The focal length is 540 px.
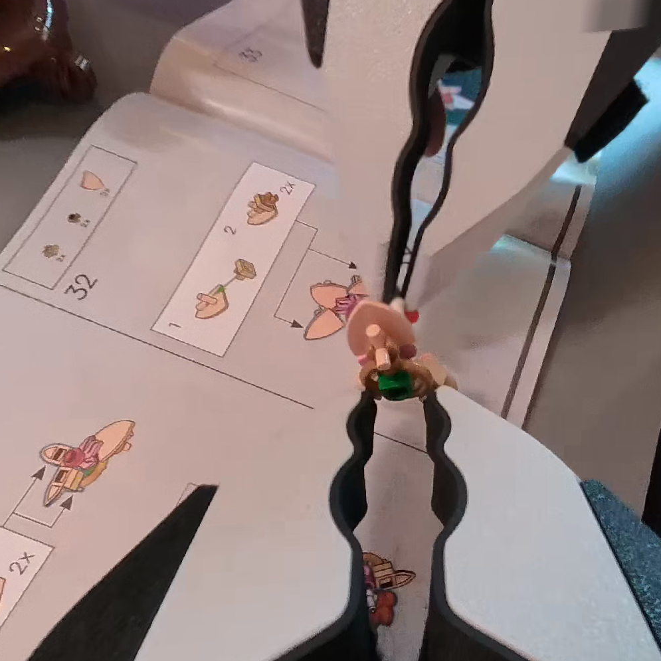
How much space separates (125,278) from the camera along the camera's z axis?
0.19m

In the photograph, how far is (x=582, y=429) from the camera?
0.17 m

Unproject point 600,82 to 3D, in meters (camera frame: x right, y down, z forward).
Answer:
(0.060, -0.052, 0.122)

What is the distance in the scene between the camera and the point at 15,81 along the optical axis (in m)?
0.24

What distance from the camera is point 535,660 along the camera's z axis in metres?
0.06

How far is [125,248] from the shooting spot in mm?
198

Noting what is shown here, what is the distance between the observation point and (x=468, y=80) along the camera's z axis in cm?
26.1

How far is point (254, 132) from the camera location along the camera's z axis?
0.766 feet

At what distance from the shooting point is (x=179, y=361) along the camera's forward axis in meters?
0.17

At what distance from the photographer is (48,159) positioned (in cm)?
22.0
